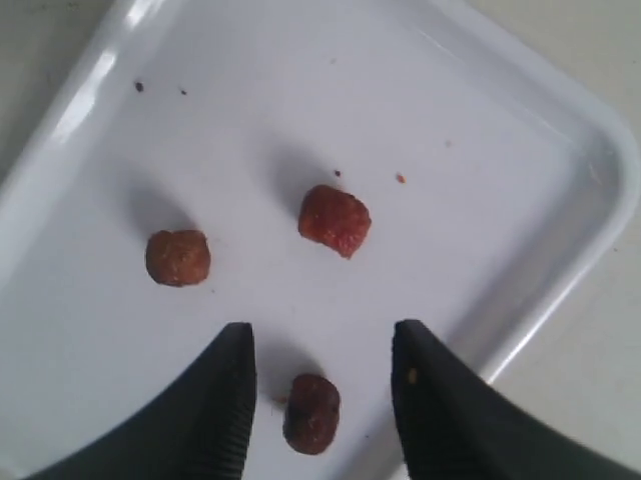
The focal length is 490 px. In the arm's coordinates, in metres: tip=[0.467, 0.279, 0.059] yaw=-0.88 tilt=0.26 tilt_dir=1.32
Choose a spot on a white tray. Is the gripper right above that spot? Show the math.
White tray: at (368, 89)
Where the gripper would land: (348, 279)
Error right in the image ≈ 0.004 m
Error up in the image ≈ 0.073 m
Image right, in the arm's axes = (cos(yaw), sin(yaw)) = (cos(-0.88), sin(-0.88)) = (0.637, -0.771)
Image up, in the arm's axes = (-sin(yaw), cos(yaw)) = (0.771, 0.637)
Move = error right × image right + error up × image up = 0.004 × (0.637, -0.771) + 0.073 × (0.771, 0.637) = (0.059, 0.043) m
Target = tip + move = (0.467, 0.279) + (0.059, 0.043) = (0.526, 0.322) m
Distance to move = √(0.059² + 0.043²) = 0.073 m
Lined up (within 0.02 m)? 0.073 ≥ 0.02, so no
